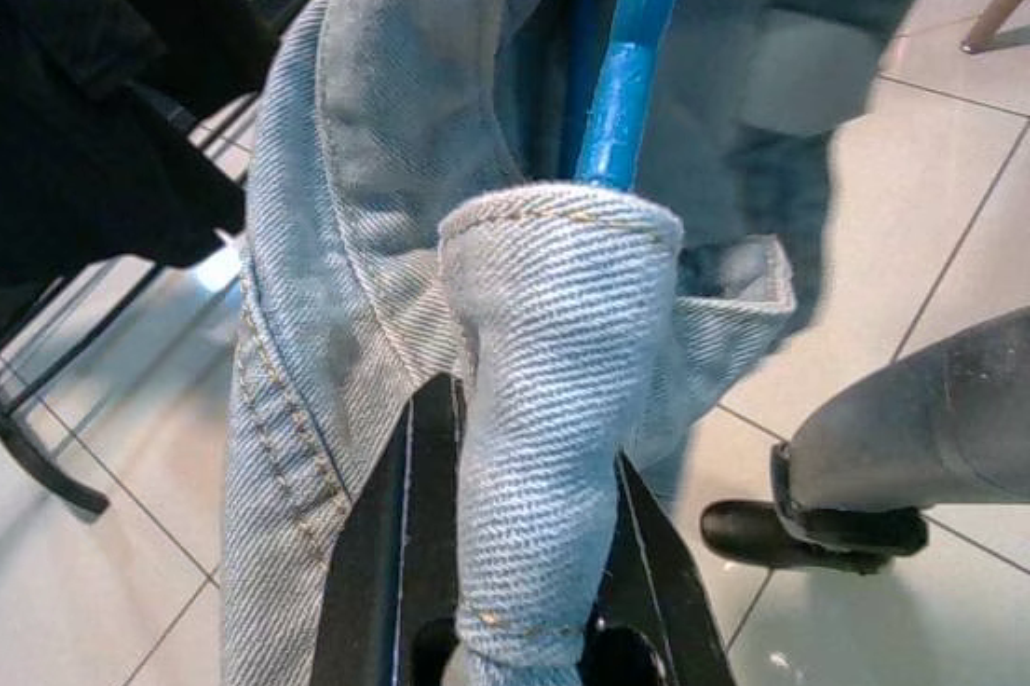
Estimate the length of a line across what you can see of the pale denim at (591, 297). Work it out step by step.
Physical span: about 9.0 cm
Opposite edges: (244, 270), (788, 313)
Span in the image = sqrt((788 - 244)^2 + (313 - 270)^2) = 546 px
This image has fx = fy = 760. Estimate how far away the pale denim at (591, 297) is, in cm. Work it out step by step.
Distance from the camera = focal length * physical span / span in the image = 760 * 9.0 / 546 = 12.5 cm
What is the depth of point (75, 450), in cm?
109.8
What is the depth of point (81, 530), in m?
1.030
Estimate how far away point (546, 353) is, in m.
0.062
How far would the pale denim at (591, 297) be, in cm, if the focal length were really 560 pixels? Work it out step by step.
Distance from the camera = focal length * physical span / span in the image = 560 * 9.0 / 546 = 9.2 cm
